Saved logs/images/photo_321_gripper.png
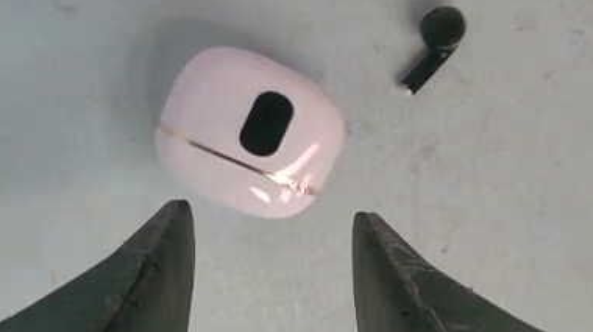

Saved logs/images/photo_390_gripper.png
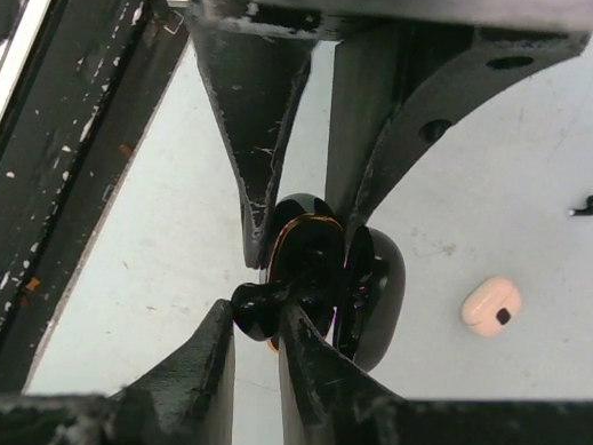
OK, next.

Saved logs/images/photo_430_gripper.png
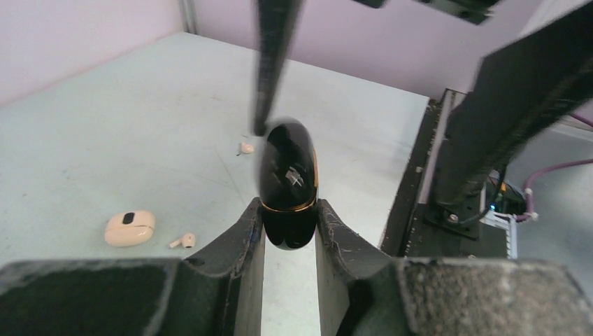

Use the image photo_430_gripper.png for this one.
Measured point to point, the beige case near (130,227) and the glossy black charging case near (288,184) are 31.8 centimetres apart.
